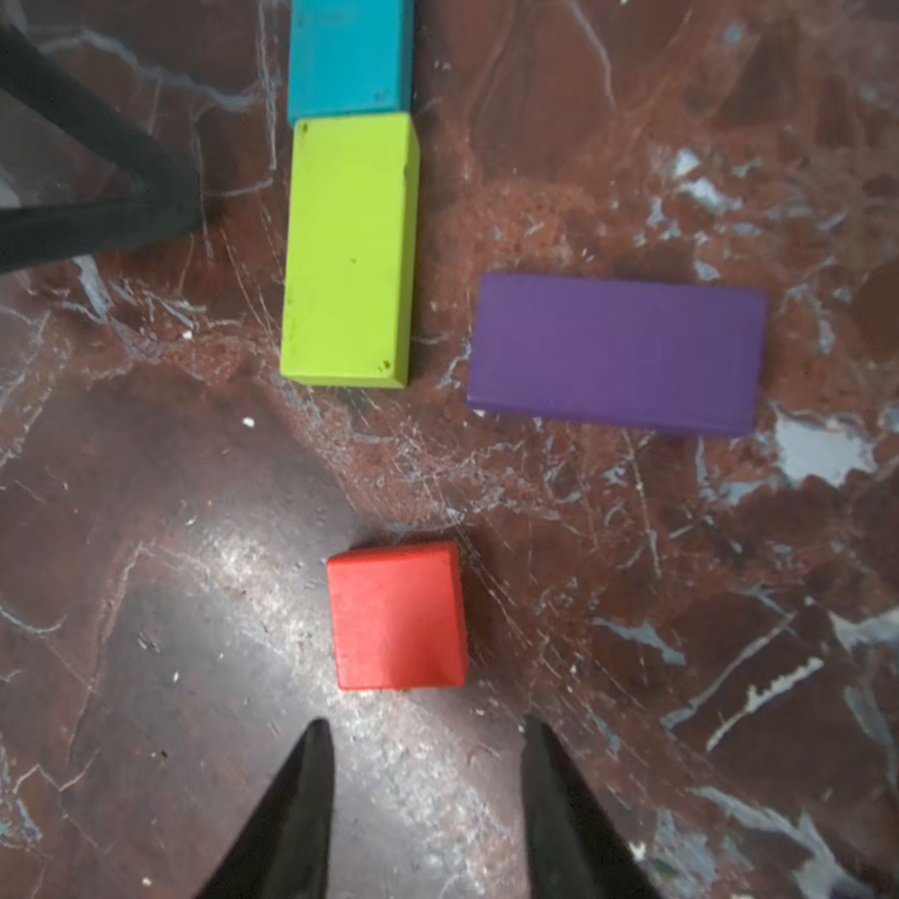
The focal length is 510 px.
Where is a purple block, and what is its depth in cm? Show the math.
Position in the image: (628, 353)
Endpoints: (473, 339), (759, 365)
Span in the image = sqrt((759 - 473)**2 + (365 - 339)**2) = 287 px
Actual span ~ 6.0 cm
Distance = focal length * actual span / span in the image = 510 * 6.0 / 287 = 10.7 cm
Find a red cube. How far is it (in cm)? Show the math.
Position in the image: (398, 616)
Endpoints: (333, 625), (463, 613)
Span in the image = sqrt((463 - 333)**2 + (625 - 613)**2) = 131 px
Actual span ~ 3.1 cm
Distance = focal length * actual span / span in the image = 510 * 3.1 / 131 = 12.1 cm
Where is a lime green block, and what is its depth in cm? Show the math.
Position in the image: (358, 154)
Endpoints: (343, 385), (357, 116)
Span in the image = sqrt((357 - 343)**2 + (385 - 116)**2) = 269 px
Actual span ~ 6.1 cm
Distance = focal length * actual span / span in the image = 510 * 6.1 / 269 = 11.6 cm
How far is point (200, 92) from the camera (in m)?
0.15
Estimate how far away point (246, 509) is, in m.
0.14
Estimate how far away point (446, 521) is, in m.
0.13
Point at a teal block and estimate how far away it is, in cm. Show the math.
Position in the image: (353, 39)
Endpoints: (290, 62), (412, 62)
Span in the image = 412 - 290 = 122 px
Actual span ~ 3.1 cm
Distance = focal length * actual span / span in the image = 510 * 3.1 / 122 = 13.0 cm
